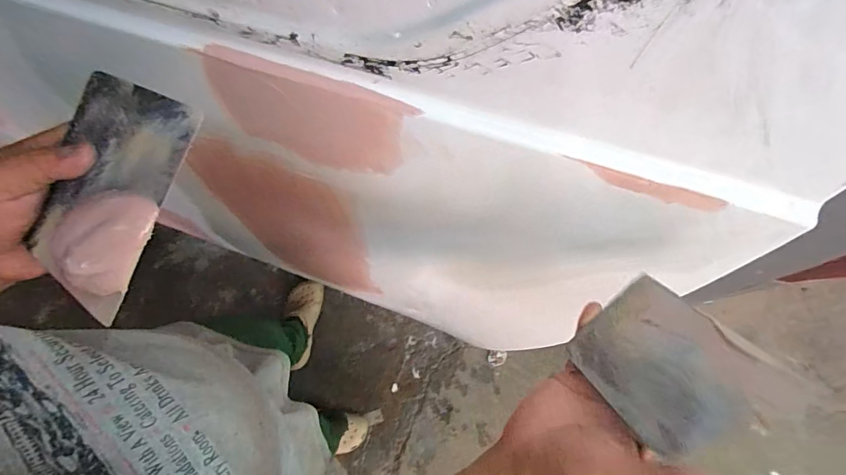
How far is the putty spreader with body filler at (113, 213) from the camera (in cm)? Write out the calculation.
Edges: (150, 89), (63, 287)
Real size ≈ 13.4 cm
Apparent size = √((150 - 63)² + (287 - 89)²) = 216 px
Focal length ≈ 440 px
Distance = focal length · real size / apparent size = 440 · 13.4 / 216 = 27.3 cm
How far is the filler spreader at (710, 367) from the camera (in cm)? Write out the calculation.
Edges: (602, 307), (794, 420)
Real size ≈ 16.0 cm
Apparent size = √((794 - 602)² + (420 - 307)²) = 223 px
Distance = focal length · real size / apparent size = 440 · 16.0 / 223 = 31.6 cm
